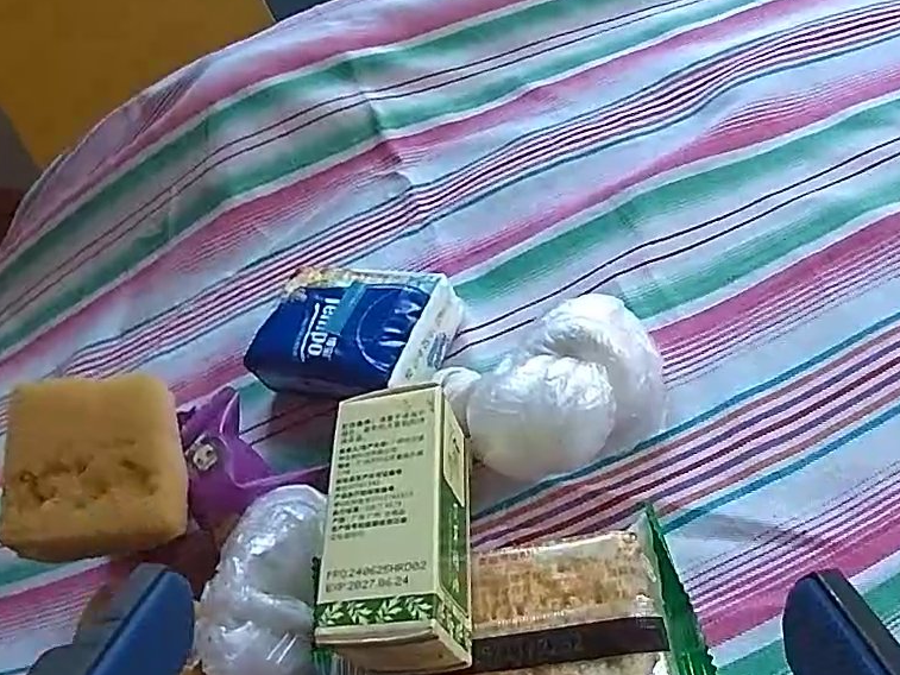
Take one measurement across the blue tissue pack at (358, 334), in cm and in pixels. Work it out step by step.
Real span: about 8.2 cm
Endpoints: (253, 337), (458, 332)
Span in pixels = sqrt((458 - 253)^2 + (337 - 332)^2) = 205 px
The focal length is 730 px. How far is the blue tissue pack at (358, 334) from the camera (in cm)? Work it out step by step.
Depth = focal length * real span / span in pixels = 730 * 8.2 / 205 = 29.2 cm
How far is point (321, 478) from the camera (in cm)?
25.8
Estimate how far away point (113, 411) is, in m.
0.22
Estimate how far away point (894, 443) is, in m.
0.20
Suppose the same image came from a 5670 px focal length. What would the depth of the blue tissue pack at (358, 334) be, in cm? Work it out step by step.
Depth = focal length * real span / span in pixels = 5670 * 8.2 / 205 = 226.8 cm
